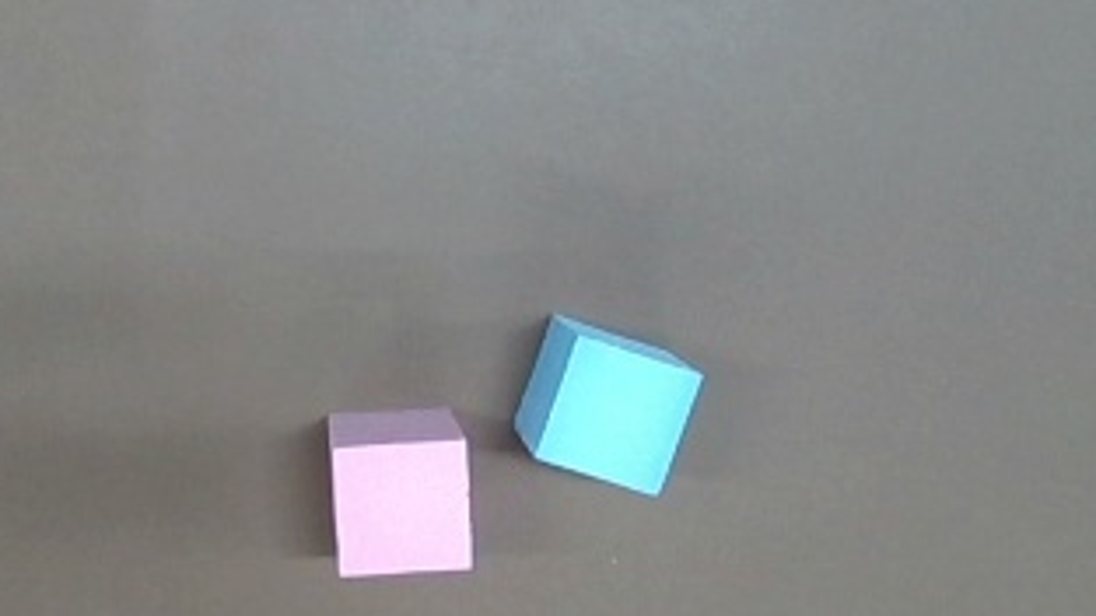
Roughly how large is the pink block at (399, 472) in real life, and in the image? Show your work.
True span ~ 7.3 cm
Opposite edges: (396, 411), (405, 571)
Apparent span = sqrt((405 - 396)**2 + (571 - 411)**2) = 160 px
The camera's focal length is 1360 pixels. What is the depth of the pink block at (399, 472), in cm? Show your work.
Distance = focal length * true span / apparent span = 1360 * 7.3 / 160 = 62.0 cm
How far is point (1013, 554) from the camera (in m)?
0.68
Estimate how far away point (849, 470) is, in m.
0.67
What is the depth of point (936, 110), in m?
0.65
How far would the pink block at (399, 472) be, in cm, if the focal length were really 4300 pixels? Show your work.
Distance = focal length * true span / apparent span = 4300 * 7.3 / 160 = 196.2 cm
